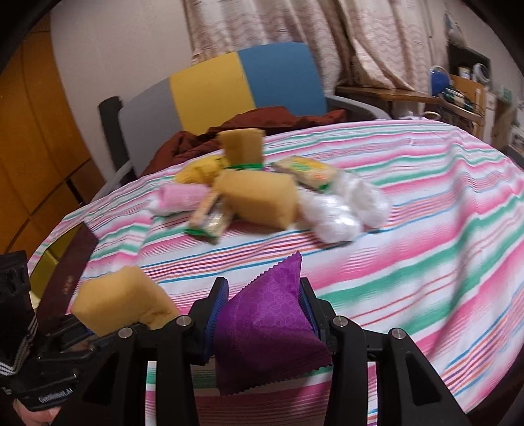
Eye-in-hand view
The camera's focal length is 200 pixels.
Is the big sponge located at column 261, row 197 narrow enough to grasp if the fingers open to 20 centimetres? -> Yes.
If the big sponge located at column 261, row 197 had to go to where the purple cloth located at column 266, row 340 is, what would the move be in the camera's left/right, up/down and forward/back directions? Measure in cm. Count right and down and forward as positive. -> 0.2, 7.2, -10.2
